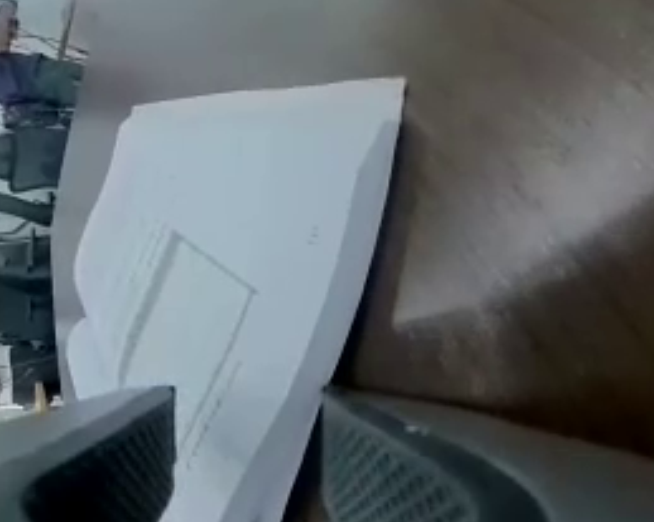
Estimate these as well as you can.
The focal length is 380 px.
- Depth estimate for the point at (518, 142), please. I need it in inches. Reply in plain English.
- From the viewpoint of this photo, the point at (518, 142) is 3.2 inches away.
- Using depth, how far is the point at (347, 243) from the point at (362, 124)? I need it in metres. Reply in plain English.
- Taking depth into account, the point at (347, 243) and the point at (362, 124) are 0.036 metres apart.
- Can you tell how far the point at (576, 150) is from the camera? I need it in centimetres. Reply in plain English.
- The point at (576, 150) has a depth from the camera of 7.4 centimetres.
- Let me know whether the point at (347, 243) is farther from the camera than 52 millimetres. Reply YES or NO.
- YES
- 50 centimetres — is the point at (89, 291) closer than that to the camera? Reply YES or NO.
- YES
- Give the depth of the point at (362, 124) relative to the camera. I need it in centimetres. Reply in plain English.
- Measured from the camera, the point at (362, 124) is 11.0 centimetres away.
